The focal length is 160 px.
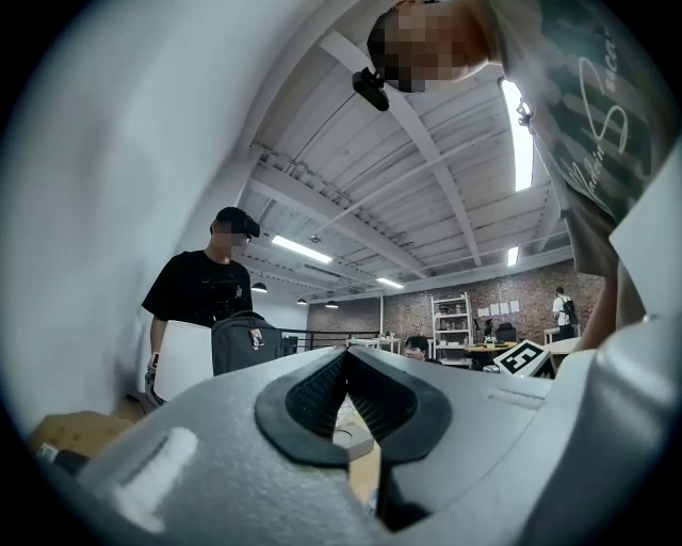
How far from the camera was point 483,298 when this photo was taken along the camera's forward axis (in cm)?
354.9

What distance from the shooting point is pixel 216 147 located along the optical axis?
2.465ft

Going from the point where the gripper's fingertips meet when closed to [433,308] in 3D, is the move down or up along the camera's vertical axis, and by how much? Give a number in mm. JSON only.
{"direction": "down", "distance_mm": 1094}

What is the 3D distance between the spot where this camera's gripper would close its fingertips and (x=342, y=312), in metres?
5.561

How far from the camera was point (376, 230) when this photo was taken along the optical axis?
3094mm

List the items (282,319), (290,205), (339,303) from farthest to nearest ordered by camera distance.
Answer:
(339,303), (282,319), (290,205)

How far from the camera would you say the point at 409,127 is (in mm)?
1033

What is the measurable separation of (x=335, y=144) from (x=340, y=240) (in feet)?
7.098

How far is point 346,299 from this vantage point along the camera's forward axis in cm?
550.8

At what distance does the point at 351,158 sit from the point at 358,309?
455.5cm

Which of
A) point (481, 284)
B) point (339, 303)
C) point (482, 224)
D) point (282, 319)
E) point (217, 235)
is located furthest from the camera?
point (339, 303)

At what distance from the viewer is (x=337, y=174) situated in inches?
77.24

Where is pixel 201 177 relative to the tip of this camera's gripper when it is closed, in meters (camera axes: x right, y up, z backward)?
(-0.914, 0.648, -0.660)

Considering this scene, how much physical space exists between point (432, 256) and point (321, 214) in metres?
3.297

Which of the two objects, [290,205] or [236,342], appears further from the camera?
[290,205]

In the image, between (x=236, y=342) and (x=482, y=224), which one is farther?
(x=482, y=224)

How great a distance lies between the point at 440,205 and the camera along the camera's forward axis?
7.487ft

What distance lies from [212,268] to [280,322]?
4649 millimetres

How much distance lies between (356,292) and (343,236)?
2.556 metres

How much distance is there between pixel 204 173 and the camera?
2.522ft

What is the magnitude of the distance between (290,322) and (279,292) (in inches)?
40.66

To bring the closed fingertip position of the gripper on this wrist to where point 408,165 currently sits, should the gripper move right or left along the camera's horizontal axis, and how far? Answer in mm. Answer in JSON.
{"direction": "right", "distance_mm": 836}

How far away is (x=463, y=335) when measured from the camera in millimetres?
3603

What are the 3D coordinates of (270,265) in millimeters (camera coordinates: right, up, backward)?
(-2227, 110, -4822)

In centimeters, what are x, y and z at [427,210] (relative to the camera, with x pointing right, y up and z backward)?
(147.6, 98.3, -244.9)

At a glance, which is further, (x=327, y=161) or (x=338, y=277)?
(x=338, y=277)

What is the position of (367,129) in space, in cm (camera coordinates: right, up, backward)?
(27.5, 145.2, -136.0)
